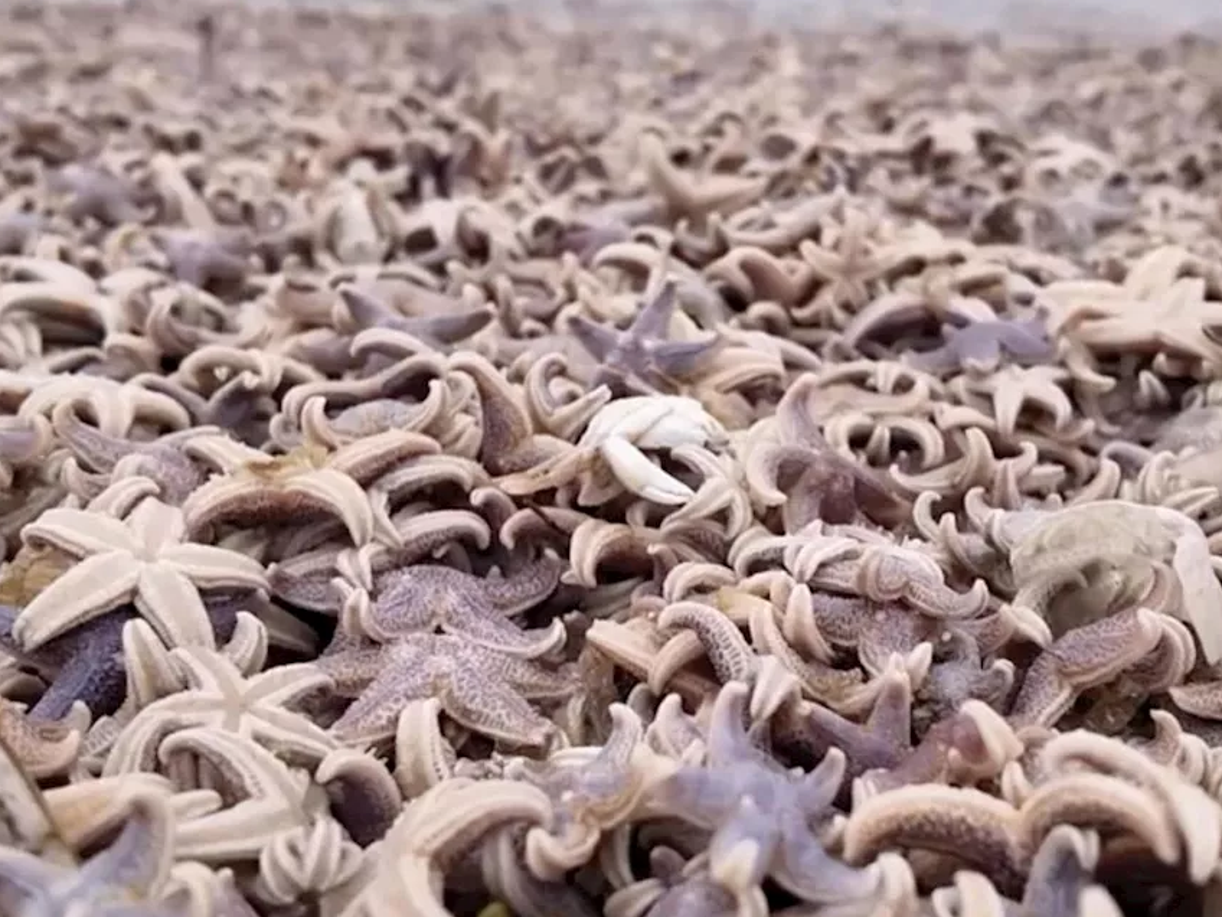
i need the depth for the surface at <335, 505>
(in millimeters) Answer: 1159
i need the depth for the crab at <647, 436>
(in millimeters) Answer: 1218
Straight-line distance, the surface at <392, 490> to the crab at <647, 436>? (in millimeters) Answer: 125
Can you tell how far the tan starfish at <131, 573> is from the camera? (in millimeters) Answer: 1106
